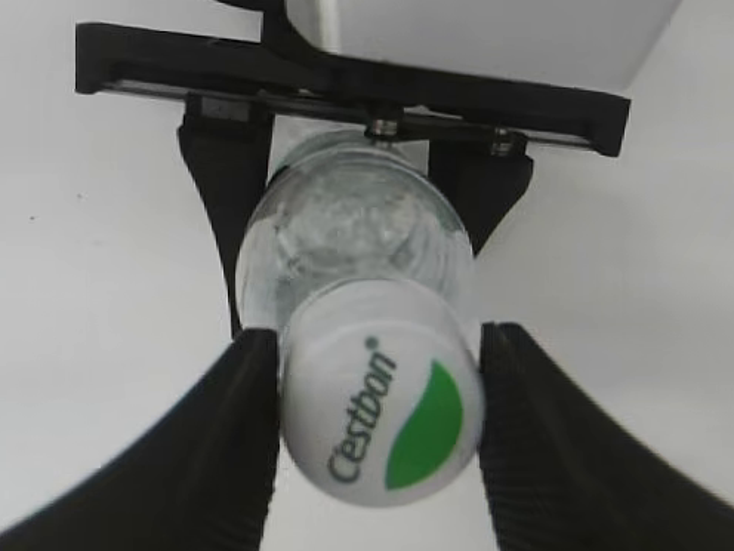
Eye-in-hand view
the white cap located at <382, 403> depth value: 0.099 m
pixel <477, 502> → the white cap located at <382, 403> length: 0.213 m
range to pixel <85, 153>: 0.272 m
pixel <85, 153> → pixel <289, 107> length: 0.115 m
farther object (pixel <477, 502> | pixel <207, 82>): pixel <477, 502>
